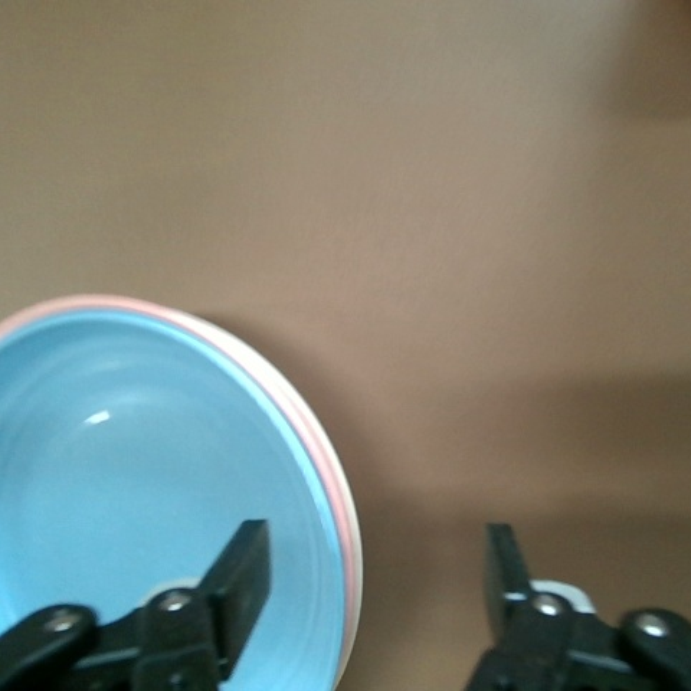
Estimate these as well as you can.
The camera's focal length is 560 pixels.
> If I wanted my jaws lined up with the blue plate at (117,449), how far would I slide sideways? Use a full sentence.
I need to move sideways to line up with the blue plate at (117,449), and the move is 11.0 cm to the left.
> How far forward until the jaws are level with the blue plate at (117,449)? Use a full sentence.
The forward distance from the fingertips along the gripper's axis to the blue plate at (117,449) is 6.4 cm.
